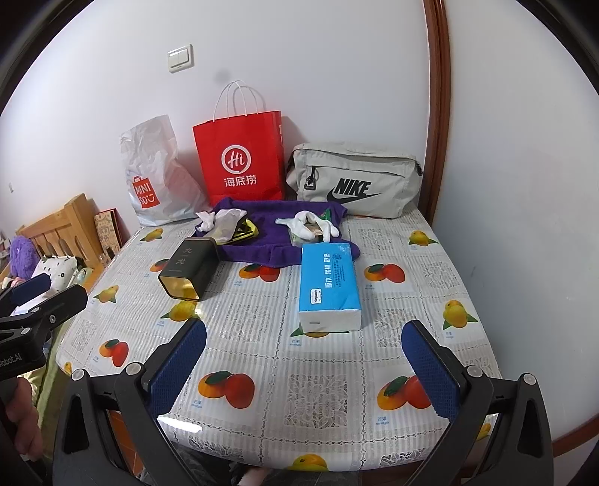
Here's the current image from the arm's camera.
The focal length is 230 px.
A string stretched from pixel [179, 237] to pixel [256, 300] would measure 33 centimetres.
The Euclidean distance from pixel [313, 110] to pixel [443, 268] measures 56 centimetres.
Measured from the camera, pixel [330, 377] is 28 centimetres away.
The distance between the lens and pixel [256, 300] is 40 centimetres.
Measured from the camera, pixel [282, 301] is 39 centimetres away.
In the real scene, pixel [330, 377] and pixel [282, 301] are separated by 16 centimetres, point to point.
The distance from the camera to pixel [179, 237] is 57 centimetres.
